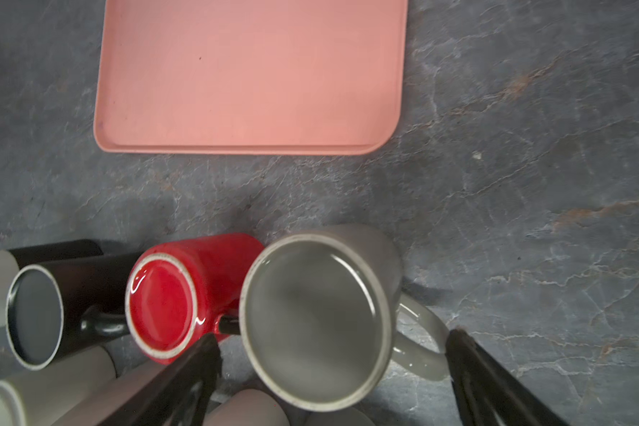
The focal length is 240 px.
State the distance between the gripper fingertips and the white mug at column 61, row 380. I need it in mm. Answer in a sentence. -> The straight-line distance between the gripper tips and the white mug at column 61, row 380 is 359 millimeters.
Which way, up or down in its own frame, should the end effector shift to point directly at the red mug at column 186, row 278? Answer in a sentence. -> In the tool frame, the vertical direction toward the red mug at column 186, row 278 is down.
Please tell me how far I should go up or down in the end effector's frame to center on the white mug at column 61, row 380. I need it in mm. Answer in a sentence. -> The up/down move of the end effector in its own frame that lines it up with the white mug at column 61, row 380 is 187 millimeters down.
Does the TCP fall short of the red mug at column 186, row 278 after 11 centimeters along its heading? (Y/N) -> N
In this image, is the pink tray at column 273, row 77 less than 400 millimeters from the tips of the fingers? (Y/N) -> Y
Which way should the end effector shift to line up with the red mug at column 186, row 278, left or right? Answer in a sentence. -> To bring the tool in line with the red mug at column 186, row 278, nudge it left.
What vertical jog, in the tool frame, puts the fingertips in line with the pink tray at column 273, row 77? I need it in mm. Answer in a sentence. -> The TCP, moving up or down in the gripper's frame to center on the pink tray at column 273, row 77, needs to go 87 millimeters up.
